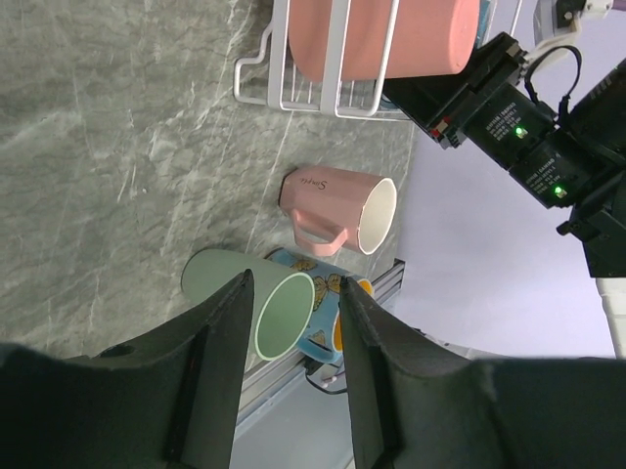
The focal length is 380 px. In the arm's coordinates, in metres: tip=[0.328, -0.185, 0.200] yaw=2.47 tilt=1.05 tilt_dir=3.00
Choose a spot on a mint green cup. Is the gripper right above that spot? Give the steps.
Mint green cup: at (220, 272)
Spot straight below the gripper: (63, 194)
Offset right in the image: about 0.086 m
Offset up in the image: about -0.085 m
Image right, in the arm's axes = (cos(yaw), sin(yaw)) = (cos(2.47), sin(2.47)) = (-0.783, 0.622)
Image up, in the arm's axes = (-sin(yaw), cos(yaw)) = (-0.622, -0.783)
Move = offset right * image right + offset up * image up = 0.086 * (-0.783, 0.622) + (-0.085) * (-0.622, -0.783) = (-0.014, 0.120) m
Target = tip + move = (0.328, -0.185) + (-0.014, 0.120) = (0.314, -0.065) m
Distance to move = sqrt((-0.014)^2 + 0.120^2) = 0.121 m
Lined up (within 0.02 m)? 0.121 >= 0.02, so no
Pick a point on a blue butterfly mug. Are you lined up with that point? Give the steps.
Blue butterfly mug: at (315, 332)
Spot straight below the gripper: (63, 194)
Offset right in the image: about 0.163 m
Offset up in the image: about -0.178 m
Image right, in the arm's axes = (cos(yaw), sin(yaw)) = (cos(2.47), sin(2.47)) = (-0.783, 0.622)
Image up, in the arm's axes = (-sin(yaw), cos(yaw)) = (-0.622, -0.783)
Move = offset right * image right + offset up * image up = 0.163 * (-0.783, 0.622) + (-0.178) * (-0.622, -0.783) = (-0.017, 0.241) m
Target = tip + move = (0.328, -0.185) + (-0.017, 0.241) = (0.311, 0.056) m
Distance to move = sqrt((-0.017)^2 + 0.241^2) = 0.242 m
Lined up (within 0.02 m)? 0.242 >= 0.02, so no
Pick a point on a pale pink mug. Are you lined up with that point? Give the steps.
Pale pink mug: at (337, 205)
Spot straight below the gripper: (63, 194)
Offset right in the image: about 0.205 m
Offset up in the image: about -0.052 m
Image right, in the arm's axes = (cos(yaw), sin(yaw)) = (cos(2.47), sin(2.47)) = (-0.783, 0.622)
Image up, in the arm's axes = (-sin(yaw), cos(yaw)) = (-0.622, -0.783)
Move = offset right * image right + offset up * image up = 0.205 * (-0.783, 0.622) + (-0.052) * (-0.622, -0.783) = (-0.128, 0.168) m
Target = tip + move = (0.328, -0.185) + (-0.128, 0.168) = (0.200, -0.017) m
Distance to move = sqrt((-0.128)^2 + 0.168^2) = 0.211 m
Lined up (within 0.02 m)? 0.211 >= 0.02, so no
